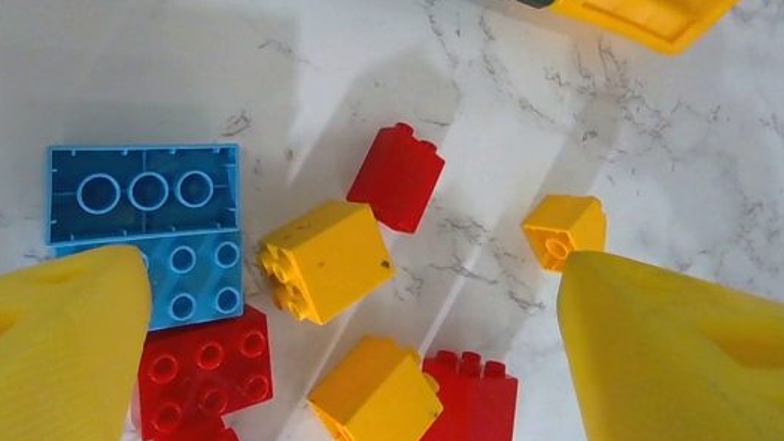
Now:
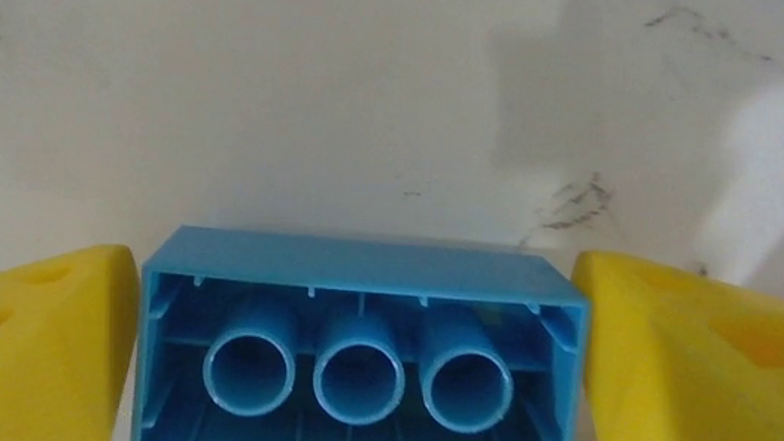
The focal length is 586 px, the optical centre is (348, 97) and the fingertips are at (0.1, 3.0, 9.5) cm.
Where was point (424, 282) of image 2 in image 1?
[172, 143]
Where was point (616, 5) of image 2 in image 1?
[246, 38]
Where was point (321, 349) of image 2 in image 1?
[130, 179]
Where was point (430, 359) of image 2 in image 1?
[178, 178]
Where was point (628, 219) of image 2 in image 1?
[258, 131]
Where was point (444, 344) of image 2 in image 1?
[183, 171]
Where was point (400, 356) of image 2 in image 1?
[165, 179]
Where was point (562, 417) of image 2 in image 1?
[234, 198]
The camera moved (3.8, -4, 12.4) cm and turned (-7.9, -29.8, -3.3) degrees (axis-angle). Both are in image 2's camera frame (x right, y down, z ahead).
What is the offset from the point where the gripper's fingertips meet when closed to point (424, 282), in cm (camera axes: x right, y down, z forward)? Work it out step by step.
In image 1: (172, 143)
Lens distortion: small
Without the rotation = (172, 143) rotated by (7.9, 29.8, 3.3) degrees = (485, 59)
Shift in y = 59 - 282 = -223 px
Pixels from centre = 59 - 97 = -38 px
Depth = (focal length × move down - pixels from centre × move ahead) / shift = (586 × (-4) - (-38) × 12.4) / (-223) = (-2344 - (-471.2)) / (-223) = -1872.8 / (-223) = 8.4 cm
Right of the camera = (x - centre x) × depth / focal length = (424 - 348) × 8.4 / 586 = 1.1 cm
Down from the camera = (y - centre y) × depth / focal length = (282 - 97) × 8.4 / 586 = 2.7 cm
Offset = (right, down, depth) - fingertips = (1.1, 2.7, 8.4) - (0.1, 3.0, 9.5) = (1.0, -0.3, -1.1) cm
Would the fingertips close on that exact spot? yes
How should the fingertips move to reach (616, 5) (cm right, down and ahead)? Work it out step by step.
In image 1: (246, 38)
Lens distortion: small
Without the rotation = (246, 38) rotated by (7.9, 29.8, 3.3) degrees = (569, -49)
Shift in y = -49 - 5 = -54 px
Pixels from centre = -49 - 97 = -146 px
Depth = (focal length × move down - pixels from centre × move ahead) / shift = (586 × (-4) - (-146) × 12.4) / (-54) = (-2344 - (-1810.4)) / (-54) = -533.6 / (-54) = 9.9 cm
Right of the camera = (x - centre x) × depth / focal length = (616 - 348) × 9.9 / 586 = 4.5 cm
Down from the camera = (y - centre y) × depth / focal length = (5 - 97) × 9.9 / 586 = -1.6 cm
Offset = (right, down, depth) - fingertips = (4.5, -1.6, 9.9) - (0.1, 3.0, 9.5) = (4.4, -4.6, 0.4) cm
Would the fingertips close on that exact spot? no
